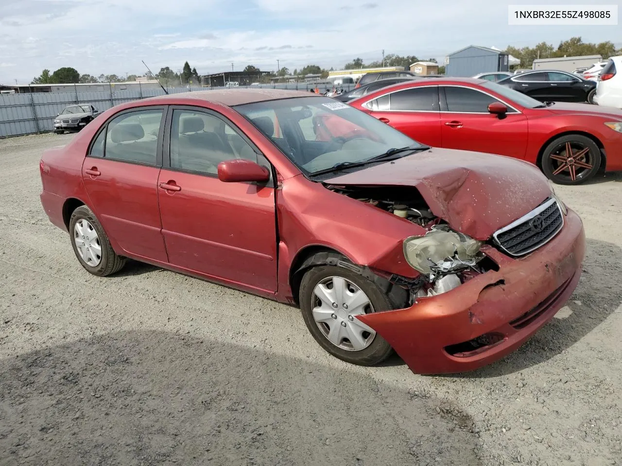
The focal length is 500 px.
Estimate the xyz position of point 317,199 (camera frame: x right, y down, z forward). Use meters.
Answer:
(0.04, -0.21, 3.09)

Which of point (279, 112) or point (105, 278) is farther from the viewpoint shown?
point (105, 278)

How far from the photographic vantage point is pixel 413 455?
2.38 meters

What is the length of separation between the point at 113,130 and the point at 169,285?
149 cm

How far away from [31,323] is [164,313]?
3.48 feet

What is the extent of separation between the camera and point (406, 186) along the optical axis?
9.37 feet

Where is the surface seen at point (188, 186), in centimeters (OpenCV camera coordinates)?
(-92, -35, 371)

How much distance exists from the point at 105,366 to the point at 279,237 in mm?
1456

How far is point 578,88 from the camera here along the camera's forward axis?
17578 mm

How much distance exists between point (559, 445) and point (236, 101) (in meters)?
3.05

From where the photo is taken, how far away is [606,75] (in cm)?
1044

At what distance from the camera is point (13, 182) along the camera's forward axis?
10180mm

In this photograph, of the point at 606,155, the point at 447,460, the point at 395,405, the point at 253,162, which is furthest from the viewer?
the point at 606,155

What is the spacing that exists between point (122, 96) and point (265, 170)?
2951 centimetres

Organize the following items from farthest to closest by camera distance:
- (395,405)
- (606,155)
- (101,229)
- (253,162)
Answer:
(606,155)
(101,229)
(253,162)
(395,405)

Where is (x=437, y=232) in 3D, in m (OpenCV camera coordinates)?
(0.70, 0.00, 2.78)

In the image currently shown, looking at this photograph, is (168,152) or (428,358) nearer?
(428,358)

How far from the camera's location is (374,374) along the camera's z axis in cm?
303

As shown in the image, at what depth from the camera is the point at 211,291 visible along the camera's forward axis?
4.41 metres

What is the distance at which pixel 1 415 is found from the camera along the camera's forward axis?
287 centimetres

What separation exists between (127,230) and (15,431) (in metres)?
1.92

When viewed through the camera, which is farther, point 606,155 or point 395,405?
point 606,155

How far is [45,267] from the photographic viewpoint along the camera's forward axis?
5211mm
